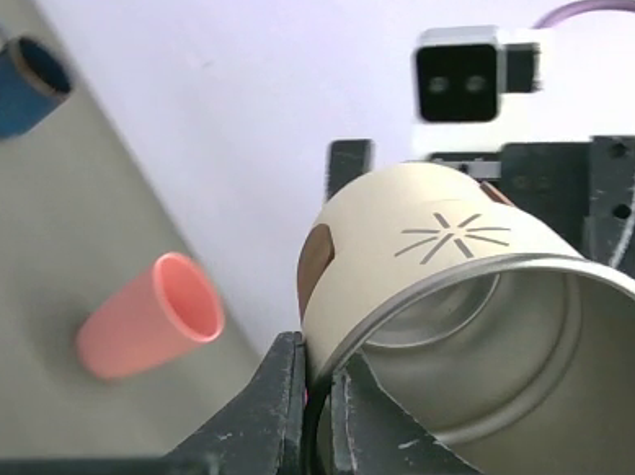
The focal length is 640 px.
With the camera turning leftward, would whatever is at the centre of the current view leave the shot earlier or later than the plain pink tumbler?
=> earlier
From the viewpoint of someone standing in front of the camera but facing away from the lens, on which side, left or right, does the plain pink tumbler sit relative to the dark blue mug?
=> right
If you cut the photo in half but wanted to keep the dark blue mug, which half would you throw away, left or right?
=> right
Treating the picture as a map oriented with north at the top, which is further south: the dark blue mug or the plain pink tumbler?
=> the plain pink tumbler
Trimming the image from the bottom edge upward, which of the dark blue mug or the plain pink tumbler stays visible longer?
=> the dark blue mug
